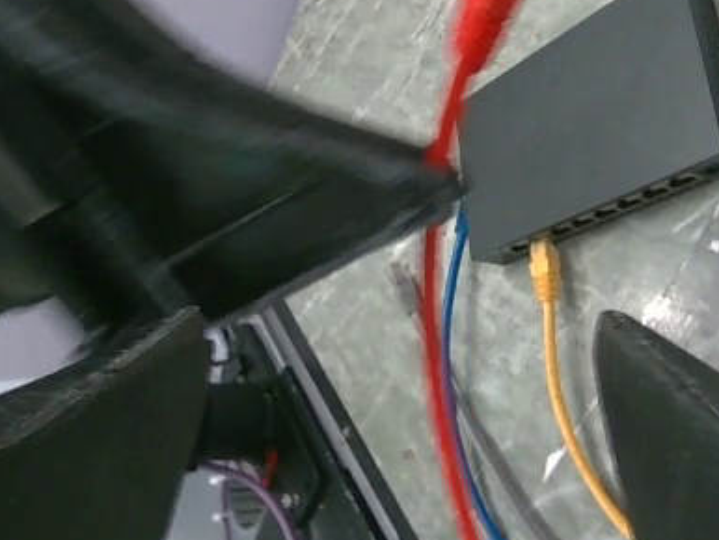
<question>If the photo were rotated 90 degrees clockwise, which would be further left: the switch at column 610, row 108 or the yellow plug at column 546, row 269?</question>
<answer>the yellow plug</answer>
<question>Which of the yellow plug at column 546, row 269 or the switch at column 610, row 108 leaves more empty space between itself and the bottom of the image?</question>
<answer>the switch</answer>
